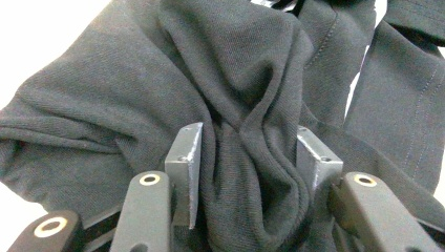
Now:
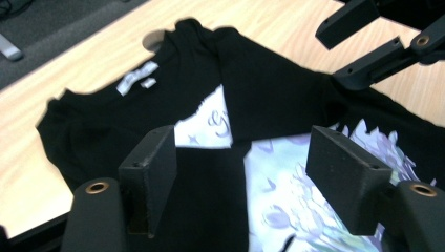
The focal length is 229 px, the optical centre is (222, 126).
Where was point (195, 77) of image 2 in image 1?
out of view
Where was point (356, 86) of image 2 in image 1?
moved
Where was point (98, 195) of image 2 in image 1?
on the gripper
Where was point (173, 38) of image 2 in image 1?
out of view
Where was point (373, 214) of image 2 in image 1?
on the gripper
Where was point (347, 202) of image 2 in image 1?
on the gripper
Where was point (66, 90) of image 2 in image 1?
out of view
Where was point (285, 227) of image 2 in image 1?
out of view
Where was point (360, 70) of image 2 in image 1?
moved
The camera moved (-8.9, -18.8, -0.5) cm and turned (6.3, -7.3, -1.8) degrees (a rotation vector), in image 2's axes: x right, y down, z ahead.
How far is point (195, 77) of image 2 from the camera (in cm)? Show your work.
Match in image 1: out of view, so can't triangulate
Depth ≈ 27.9 cm
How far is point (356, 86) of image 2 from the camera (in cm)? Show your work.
Match in image 1: it moved, so can't triangulate
Depth ≈ 15.5 cm
